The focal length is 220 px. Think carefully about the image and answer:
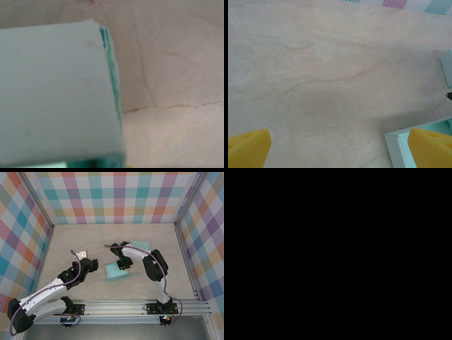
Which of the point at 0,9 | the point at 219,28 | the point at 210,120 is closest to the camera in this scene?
the point at 0,9

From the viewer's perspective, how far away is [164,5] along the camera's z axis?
3.28 inches

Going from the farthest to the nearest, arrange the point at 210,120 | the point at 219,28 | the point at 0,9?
the point at 210,120 → the point at 219,28 → the point at 0,9

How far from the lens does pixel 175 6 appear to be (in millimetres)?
84

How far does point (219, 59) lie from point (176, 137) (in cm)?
4.7

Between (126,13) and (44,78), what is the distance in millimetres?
39

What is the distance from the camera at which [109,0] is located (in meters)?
0.078

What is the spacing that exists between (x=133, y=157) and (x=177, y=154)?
27mm

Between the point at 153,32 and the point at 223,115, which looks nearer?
the point at 153,32

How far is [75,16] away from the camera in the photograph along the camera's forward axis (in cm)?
7.8

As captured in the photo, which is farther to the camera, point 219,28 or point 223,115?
point 223,115

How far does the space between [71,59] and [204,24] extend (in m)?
0.056

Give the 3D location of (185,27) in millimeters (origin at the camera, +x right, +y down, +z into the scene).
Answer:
(29, -22, 90)

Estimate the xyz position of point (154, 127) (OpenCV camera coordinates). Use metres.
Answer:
(0.022, 0.023, 0.114)

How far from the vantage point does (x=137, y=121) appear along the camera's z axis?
0.360 ft

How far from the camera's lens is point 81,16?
0.079m

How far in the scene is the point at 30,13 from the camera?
0.074 meters

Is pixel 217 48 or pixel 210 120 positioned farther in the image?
pixel 210 120

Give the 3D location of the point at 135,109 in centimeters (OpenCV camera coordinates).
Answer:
(1.1, 1.2, 10.5)

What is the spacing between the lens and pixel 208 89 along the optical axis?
10.9cm

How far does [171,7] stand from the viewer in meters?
0.084

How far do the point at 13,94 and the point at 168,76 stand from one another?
0.217 feet
